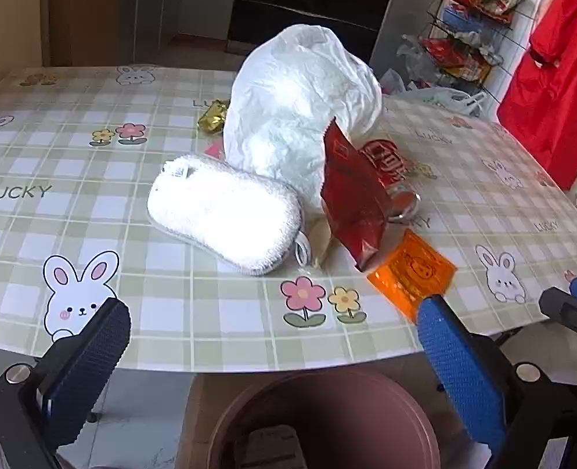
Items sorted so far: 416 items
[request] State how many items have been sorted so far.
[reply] 416 items have been sorted so far.
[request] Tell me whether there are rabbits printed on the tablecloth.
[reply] Yes, rabbits are printed on the tablecloth.
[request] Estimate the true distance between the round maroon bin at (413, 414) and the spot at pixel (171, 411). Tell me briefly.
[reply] I get 19.7 in.
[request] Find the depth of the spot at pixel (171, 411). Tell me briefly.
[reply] The spot at pixel (171, 411) sits about 25.8 in away.
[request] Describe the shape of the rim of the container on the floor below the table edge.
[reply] The rim of the container is round.
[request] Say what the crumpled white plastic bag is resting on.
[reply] On the checked tablecloth.
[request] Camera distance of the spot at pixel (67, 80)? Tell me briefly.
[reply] Looks like 19.9 in.
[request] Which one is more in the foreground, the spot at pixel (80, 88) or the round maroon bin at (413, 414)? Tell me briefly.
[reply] Should be the round maroon bin at (413, 414).
